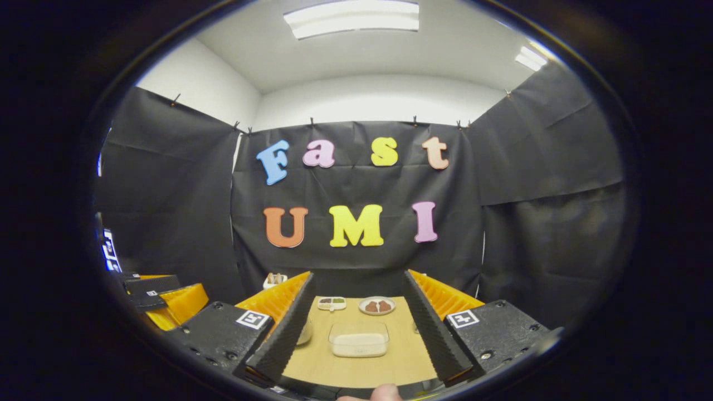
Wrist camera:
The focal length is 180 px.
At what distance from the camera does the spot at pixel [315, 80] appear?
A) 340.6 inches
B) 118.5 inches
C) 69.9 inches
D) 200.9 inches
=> C)
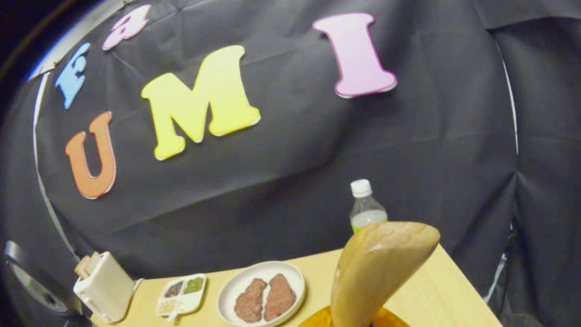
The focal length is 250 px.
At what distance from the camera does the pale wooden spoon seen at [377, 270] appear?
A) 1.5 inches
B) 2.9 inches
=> B)
